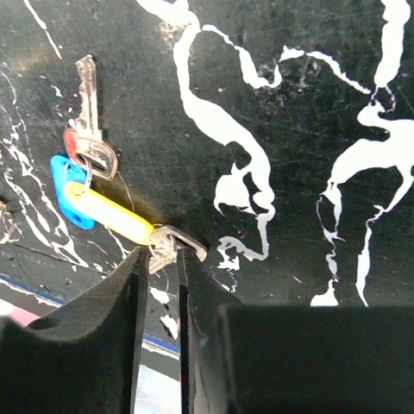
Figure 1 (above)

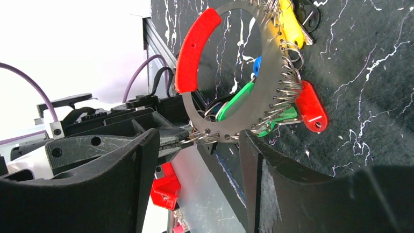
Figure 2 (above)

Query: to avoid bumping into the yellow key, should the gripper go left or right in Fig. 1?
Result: right
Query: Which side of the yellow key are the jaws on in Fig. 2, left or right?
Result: left
